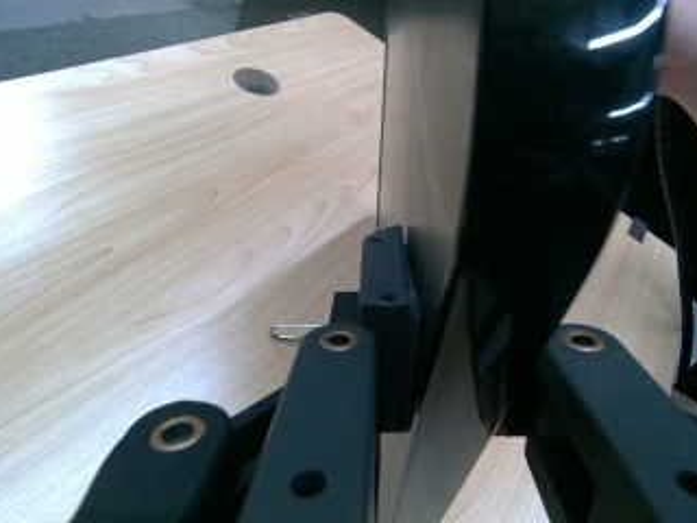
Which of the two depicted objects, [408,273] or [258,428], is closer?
[258,428]

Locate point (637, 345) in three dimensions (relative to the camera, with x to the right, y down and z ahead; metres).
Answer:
(0.281, 0.082, 0.438)

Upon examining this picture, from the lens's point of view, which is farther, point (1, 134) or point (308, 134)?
point (308, 134)

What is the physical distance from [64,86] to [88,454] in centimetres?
31.9

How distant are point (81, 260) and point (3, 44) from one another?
1458mm

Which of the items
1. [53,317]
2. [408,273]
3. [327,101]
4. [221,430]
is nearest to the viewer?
[221,430]

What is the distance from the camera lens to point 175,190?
0.385 meters

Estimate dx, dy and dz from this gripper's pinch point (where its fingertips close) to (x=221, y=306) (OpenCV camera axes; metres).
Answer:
(-0.105, 0.029, 0.222)

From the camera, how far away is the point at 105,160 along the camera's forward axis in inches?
15.09

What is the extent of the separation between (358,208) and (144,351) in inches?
8.68

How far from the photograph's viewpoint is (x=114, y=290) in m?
0.317

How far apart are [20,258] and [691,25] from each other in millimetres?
460

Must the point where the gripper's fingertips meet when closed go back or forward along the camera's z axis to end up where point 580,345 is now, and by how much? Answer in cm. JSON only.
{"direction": "back", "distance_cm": 3.5}

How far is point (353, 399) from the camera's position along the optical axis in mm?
64

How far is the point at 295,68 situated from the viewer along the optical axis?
554mm

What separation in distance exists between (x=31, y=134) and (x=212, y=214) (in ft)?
0.485

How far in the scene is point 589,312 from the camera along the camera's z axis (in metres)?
0.445

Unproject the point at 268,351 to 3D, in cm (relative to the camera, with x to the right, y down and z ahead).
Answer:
(-5.3, 6.1, 32.2)

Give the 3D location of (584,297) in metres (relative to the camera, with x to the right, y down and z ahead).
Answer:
(0.238, 0.036, 0.459)

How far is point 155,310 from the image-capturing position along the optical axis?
1.039 feet

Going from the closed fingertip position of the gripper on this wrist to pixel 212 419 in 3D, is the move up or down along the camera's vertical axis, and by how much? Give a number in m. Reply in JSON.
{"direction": "down", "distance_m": 0.019}

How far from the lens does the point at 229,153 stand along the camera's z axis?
43.2 cm

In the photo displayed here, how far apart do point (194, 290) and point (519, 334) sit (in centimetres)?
30.0

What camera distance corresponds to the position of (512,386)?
0.236 ft

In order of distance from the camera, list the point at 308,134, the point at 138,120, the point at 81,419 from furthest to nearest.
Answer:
the point at 308,134
the point at 138,120
the point at 81,419

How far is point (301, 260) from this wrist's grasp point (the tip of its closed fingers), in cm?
27.4

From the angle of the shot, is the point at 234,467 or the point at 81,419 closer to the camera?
the point at 234,467
